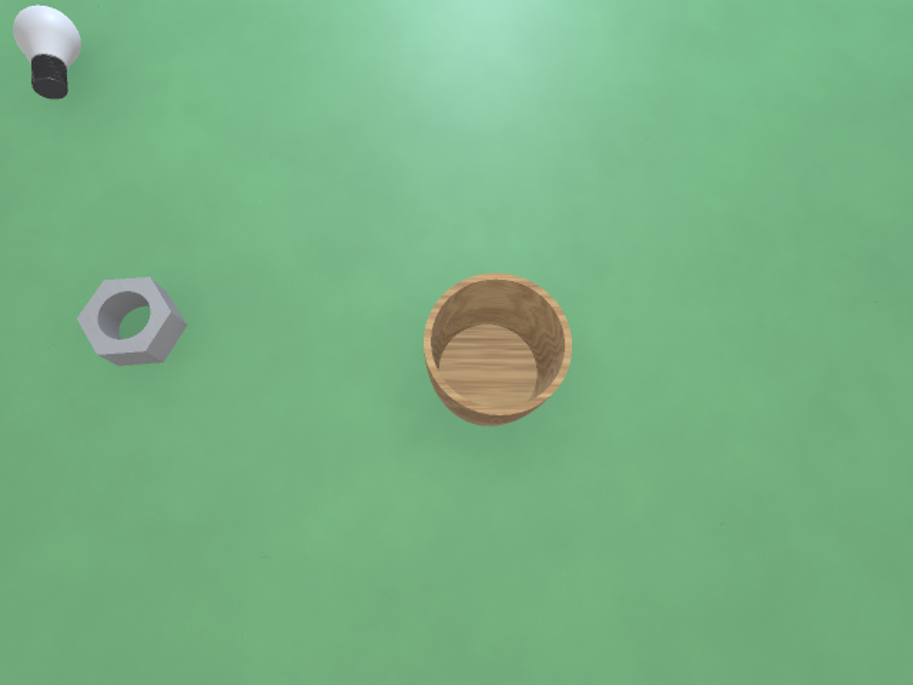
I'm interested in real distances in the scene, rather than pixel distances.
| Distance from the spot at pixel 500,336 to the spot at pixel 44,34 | 0.299 m |
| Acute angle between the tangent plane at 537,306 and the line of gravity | 2° |
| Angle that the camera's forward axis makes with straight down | 18° |
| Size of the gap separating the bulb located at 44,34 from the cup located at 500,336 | 0.252 m |
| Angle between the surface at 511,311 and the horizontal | 85° |
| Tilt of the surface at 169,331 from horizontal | 89° |
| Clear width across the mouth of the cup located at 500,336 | 0.057 m |
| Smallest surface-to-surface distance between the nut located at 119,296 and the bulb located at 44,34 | 0.125 m |
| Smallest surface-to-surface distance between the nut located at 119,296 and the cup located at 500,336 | 0.127 m |
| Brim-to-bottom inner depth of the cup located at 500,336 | 0.050 m |
